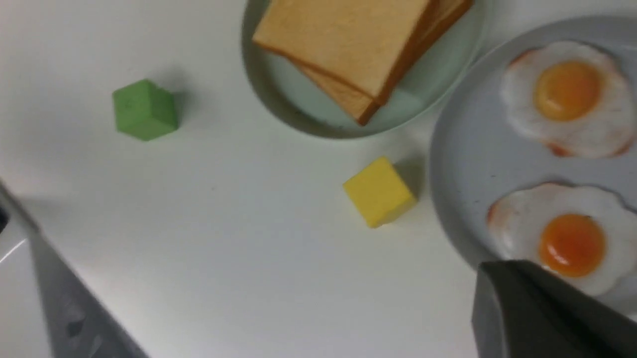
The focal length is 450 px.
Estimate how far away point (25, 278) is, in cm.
42.0
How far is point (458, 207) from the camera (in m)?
0.311
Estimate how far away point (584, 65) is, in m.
0.295
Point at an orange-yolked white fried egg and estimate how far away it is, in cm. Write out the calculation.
Position in the image: (567, 93)
Edges: (568, 41), (568, 155)
Apparent size = 155 - 41 = 114 px
Physical size ≈ 7.7 cm
Distance from the camera = focal length * physical size / apparent size = 450 * 7.7 / 114 = 30.4 cm
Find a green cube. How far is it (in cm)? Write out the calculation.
Position in the image: (145, 102)
Edges: (139, 81), (150, 139)
Apparent size = sqrt((150 - 139)^2 + (139 - 81)^2) = 59 px
Physical size ≈ 5.0 cm
Distance from the camera = focal length * physical size / apparent size = 450 * 5.0 / 59 = 38.1 cm
